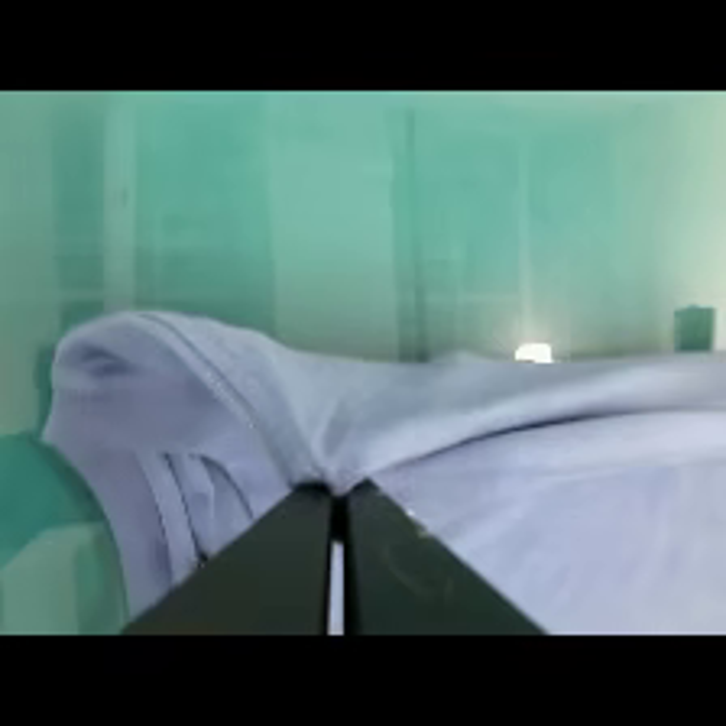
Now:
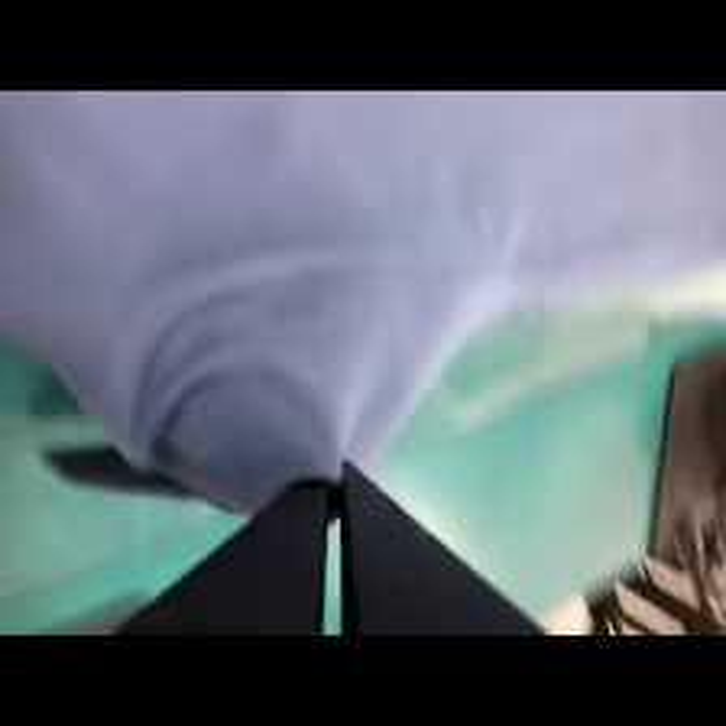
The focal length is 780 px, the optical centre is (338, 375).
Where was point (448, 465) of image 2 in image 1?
out of view
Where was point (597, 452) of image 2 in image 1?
out of view
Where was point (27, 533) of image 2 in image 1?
out of view
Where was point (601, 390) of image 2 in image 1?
out of view
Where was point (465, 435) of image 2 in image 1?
out of view
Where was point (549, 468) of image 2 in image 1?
out of view
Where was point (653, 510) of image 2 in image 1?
out of view
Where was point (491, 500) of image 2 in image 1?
out of view
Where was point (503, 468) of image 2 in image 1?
out of view
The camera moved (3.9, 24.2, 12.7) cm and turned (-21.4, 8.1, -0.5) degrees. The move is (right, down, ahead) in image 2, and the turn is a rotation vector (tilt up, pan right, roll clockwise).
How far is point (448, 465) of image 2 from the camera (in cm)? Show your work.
In image 1: out of view, so can't triangulate
Depth ~ 45.8 cm
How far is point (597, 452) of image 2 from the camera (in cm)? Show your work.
In image 1: out of view, so can't triangulate
Depth ~ 54.4 cm
